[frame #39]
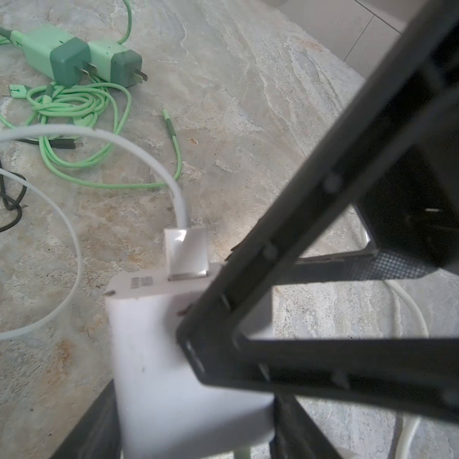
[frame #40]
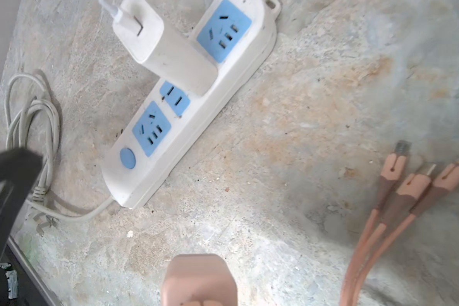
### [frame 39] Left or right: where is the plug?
left

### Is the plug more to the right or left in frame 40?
left

